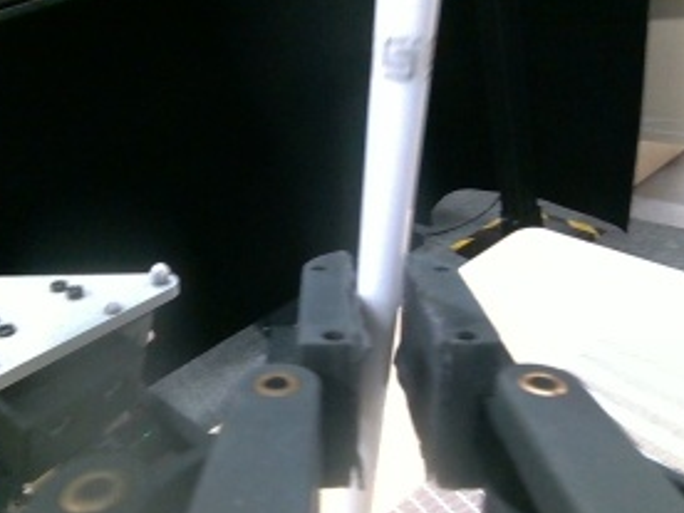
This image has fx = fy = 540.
Q1. Which one is more in the foreground, the stick at (395, 154) or the spot at (70, 368)?
A1. The stick at (395, 154)

Q2. Taking depth into account, what's the distance between the spot at (70, 368) and the stick at (395, 154)?
A2. 113 millimeters

Q3. Where along the depth axis is the spot at (18, 21), counting from the camera?
A3. 934 millimeters

Q4. Is the spot at (256, 437) nearer the camera than the spot at (152, 199), or is it the reverse?
A4. The spot at (256, 437)

Q5. Who's closer to the camera, the spot at (147, 286) or the spot at (348, 21)?
A5. The spot at (147, 286)

Q6. What's the camera depth reading for the spot at (464, 457)?
A6. 82 millimeters

Q7. If you stretched a string from the spot at (152, 199) straight to the spot at (256, 437), how long would it be?
A7. 1217 millimeters

